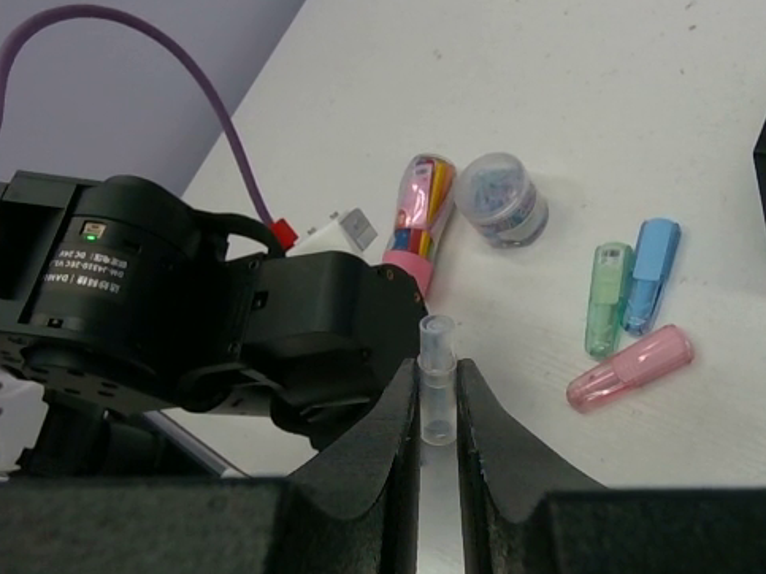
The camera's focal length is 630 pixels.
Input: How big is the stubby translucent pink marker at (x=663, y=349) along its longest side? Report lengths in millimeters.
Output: 86 mm
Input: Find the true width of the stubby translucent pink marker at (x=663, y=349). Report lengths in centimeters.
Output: 2.4 cm
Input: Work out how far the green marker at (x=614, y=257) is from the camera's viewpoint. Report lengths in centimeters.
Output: 44.4 cm
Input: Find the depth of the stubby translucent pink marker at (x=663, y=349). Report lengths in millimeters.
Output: 396 mm
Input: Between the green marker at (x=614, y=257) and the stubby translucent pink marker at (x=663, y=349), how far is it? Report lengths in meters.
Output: 0.079 m
